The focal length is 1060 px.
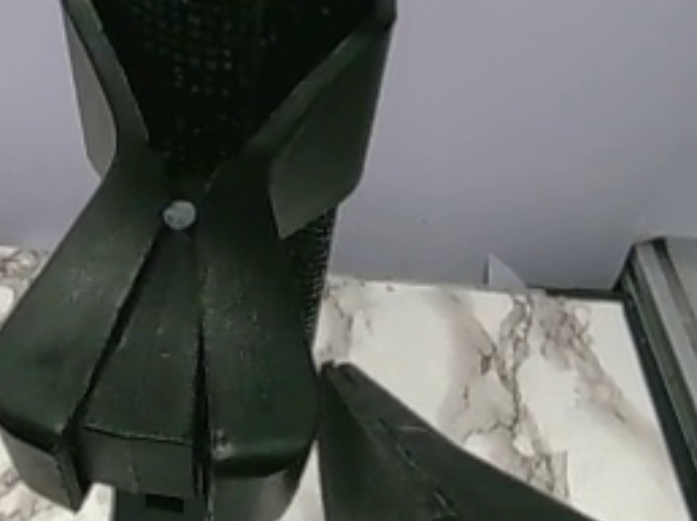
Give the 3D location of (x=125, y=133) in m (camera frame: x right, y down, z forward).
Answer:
(-0.029, -0.017, 0.136)

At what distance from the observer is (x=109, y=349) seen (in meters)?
0.119

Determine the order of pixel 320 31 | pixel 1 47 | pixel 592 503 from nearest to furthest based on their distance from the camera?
1. pixel 320 31
2. pixel 592 503
3. pixel 1 47

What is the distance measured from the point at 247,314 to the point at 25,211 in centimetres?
51.6

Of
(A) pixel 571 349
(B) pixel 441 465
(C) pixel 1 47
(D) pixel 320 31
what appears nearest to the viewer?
(B) pixel 441 465

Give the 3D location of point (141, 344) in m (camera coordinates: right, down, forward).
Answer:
(-0.024, 0.010, 0.120)

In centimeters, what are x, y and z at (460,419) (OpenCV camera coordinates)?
(5.2, 7.7, 53.2)

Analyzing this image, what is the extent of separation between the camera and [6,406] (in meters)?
0.115

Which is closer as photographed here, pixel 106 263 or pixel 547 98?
pixel 106 263

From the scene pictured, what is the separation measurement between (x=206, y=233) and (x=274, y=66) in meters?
0.025

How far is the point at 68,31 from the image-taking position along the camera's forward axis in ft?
0.493

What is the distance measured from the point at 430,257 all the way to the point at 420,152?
7.6 centimetres

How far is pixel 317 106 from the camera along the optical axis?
0.138 metres

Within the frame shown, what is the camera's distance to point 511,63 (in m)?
0.568

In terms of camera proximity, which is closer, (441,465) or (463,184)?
(441,465)

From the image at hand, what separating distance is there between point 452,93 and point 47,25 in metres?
0.216

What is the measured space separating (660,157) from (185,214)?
52.3 centimetres

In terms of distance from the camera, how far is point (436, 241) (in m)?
0.642

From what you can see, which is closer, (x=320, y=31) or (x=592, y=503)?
(x=320, y=31)

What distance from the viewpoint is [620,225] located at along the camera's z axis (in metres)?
0.646

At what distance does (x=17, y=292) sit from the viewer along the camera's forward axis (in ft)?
1.799

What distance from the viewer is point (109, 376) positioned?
118 millimetres

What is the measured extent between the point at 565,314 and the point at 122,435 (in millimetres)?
507
